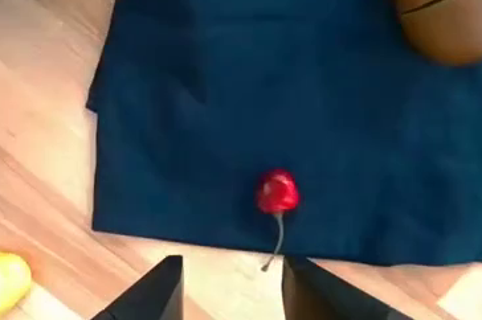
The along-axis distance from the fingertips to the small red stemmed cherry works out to 105 mm.
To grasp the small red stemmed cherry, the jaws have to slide right.
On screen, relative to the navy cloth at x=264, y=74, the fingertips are lower.
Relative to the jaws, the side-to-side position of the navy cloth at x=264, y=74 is 22 mm right.
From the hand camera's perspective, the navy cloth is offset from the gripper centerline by 39 mm up.
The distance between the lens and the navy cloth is 212 mm.
